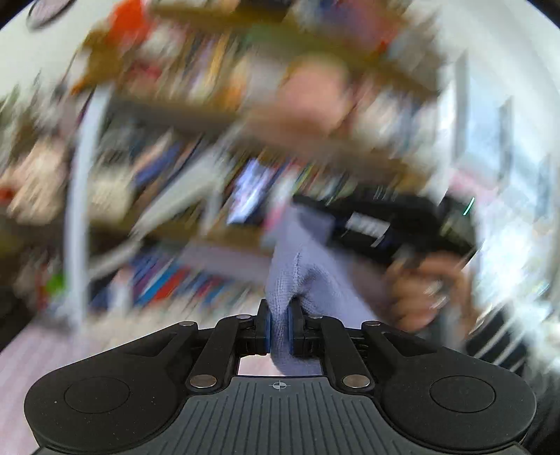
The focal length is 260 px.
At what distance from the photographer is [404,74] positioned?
55.9cm

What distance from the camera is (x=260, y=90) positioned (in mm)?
547

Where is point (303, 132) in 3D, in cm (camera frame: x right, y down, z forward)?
(5.0, -23.8, 54.1)

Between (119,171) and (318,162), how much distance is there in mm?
478

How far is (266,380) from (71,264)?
0.643 m

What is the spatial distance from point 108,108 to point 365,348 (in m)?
0.639

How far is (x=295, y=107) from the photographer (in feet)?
1.740

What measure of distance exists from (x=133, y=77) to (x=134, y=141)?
16.4cm

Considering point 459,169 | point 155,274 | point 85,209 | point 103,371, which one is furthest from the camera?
point 459,169

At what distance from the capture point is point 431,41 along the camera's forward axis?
56.3cm

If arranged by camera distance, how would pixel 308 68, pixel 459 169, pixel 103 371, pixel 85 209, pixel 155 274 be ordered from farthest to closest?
pixel 459 169 > pixel 155 274 > pixel 308 68 > pixel 85 209 > pixel 103 371

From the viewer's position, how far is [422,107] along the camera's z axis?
0.617 meters

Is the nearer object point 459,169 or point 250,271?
point 250,271

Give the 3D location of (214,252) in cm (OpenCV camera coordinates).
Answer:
(-14.5, 2.6, 56.0)

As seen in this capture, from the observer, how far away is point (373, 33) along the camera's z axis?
1.705ft

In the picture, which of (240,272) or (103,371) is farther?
(240,272)

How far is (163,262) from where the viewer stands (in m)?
0.616

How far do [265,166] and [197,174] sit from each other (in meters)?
0.169

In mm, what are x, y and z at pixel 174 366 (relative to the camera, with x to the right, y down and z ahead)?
(-31, 37, 67)

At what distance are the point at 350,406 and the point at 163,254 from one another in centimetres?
64.5

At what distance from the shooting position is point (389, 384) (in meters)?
0.056

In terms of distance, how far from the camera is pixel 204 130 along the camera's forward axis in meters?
0.541

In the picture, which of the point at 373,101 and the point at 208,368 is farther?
the point at 373,101
